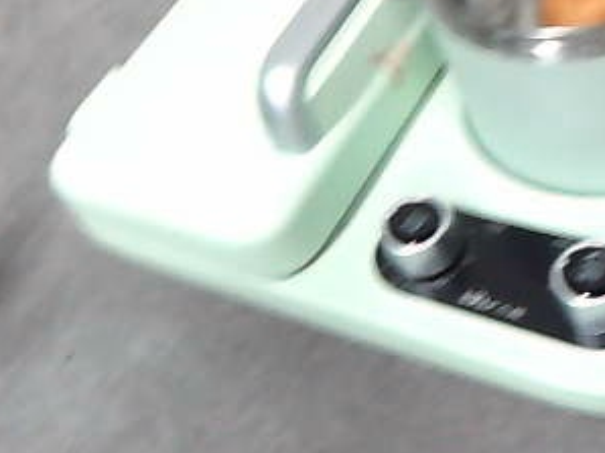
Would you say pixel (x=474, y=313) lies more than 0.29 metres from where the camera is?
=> yes
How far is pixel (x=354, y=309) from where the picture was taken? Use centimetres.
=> About 41.6 centimetres.
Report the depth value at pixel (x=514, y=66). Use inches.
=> 14.0 inches or so.
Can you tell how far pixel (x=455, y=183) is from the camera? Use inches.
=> 17.2 inches, roughly.
